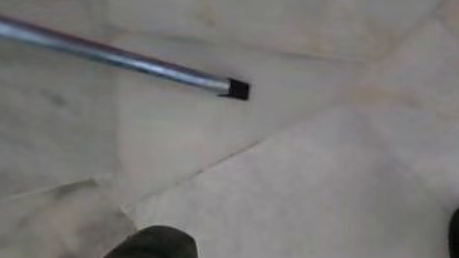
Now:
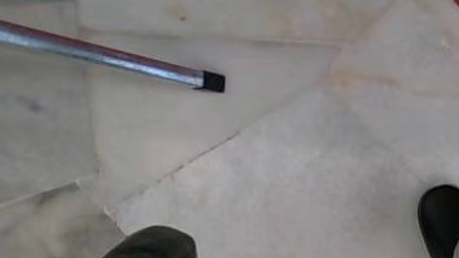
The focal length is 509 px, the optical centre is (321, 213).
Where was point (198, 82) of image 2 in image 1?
[224, 88]
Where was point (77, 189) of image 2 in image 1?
[95, 185]
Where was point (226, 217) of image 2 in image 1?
[242, 223]
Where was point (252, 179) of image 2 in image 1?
[271, 188]
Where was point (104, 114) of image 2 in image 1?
[127, 113]
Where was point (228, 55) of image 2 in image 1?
[255, 64]
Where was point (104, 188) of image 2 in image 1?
[123, 186]
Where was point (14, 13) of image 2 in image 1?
[42, 5]
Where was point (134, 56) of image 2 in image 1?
[166, 64]
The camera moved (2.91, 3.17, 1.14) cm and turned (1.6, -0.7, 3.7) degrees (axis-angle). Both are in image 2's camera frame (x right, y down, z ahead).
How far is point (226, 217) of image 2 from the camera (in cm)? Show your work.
In image 1: (242, 223)
Lens distortion: small
Corrected for the turn = (242, 223) rotated by (-1.6, 0.7, -3.7) degrees = (250, 242)
Shift in y = 242 - 217 = 25 px
Pixels from centre = 242 - 213 = 29 px
Depth = (focal length · move down - pixels from centre · move ahead) / shift = (509 · 3.17 - 29 · 1.14) / 25 = (1613.53 - 33.06) / 25 = 1580.47 / 25 = 63.2 cm
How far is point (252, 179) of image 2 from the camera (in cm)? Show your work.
In image 1: (271, 188)
Lens distortion: small
Corrected for the turn = (271, 188) rotated by (-1.6, 0.7, -3.7) degrees = (276, 205)
Shift in y = 205 - 179 = 26 px
Pixels from centre = 205 - 213 = -8 px
Depth = (focal length · move down - pixels from centre · move ahead) / shift = (509 · 3.17 - (-8) · 1.14) / 26 = (1613.53 - (-9.12)) / 26 = 1622.65 / 26 = 62.4 cm
